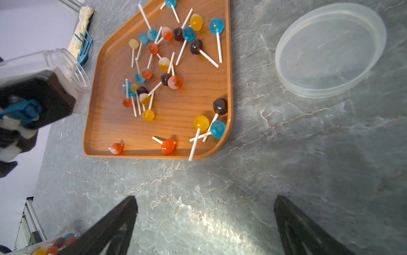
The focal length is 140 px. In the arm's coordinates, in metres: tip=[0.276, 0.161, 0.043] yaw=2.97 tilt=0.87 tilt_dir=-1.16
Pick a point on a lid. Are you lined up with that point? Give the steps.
Lid: pixel (330, 50)
Going straight down, the gripper lands at: (225, 196)
Offset right in the image ≈ 0.082 m
Offset up in the image ≈ 0.096 m
Image right, in the arm's axes = (cos(yaw), sin(yaw)) = (cos(2.97), sin(2.97)) = (-0.985, 0.171)
Image up, in the arm's axes = (-sin(yaw), cos(yaw)) = (-0.171, -0.985)
Move = offset right × image right + offset up × image up = 0.082 × (-0.985, 0.171) + 0.096 × (-0.171, -0.985) = (-0.097, -0.081) m
New position = tip + move = (0.276, 0.161) + (-0.097, -0.081) = (0.179, 0.080) m
Length of the move = √((-0.097)² + (-0.081)²) = 0.126 m
Lined up (within 0.02 m)? 0.126 ≥ 0.02, so no
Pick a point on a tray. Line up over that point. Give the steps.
Tray: pixel (109, 127)
Going straight down, the gripper lands at: (225, 196)
Offset right in the image ≈ -0.218 m
Offset up in the image ≈ 0.078 m
Image right, in the arm's axes = (cos(yaw), sin(yaw)) = (cos(2.97), sin(2.97)) = (-0.985, 0.171)
Image up, in the arm's axes = (-sin(yaw), cos(yaw)) = (-0.171, -0.985)
Move = offset right × image right + offset up × image up = -0.218 × (-0.985, 0.171) + 0.078 × (-0.171, -0.985) = (0.201, -0.114) m
New position = tip + move = (0.276, 0.161) + (0.201, -0.114) = (0.477, 0.047) m
Length of the move = √(0.201² + (-0.114)²) = 0.231 m
Lined up already (within 0.02 m)? 0.231 ≥ 0.02, so no
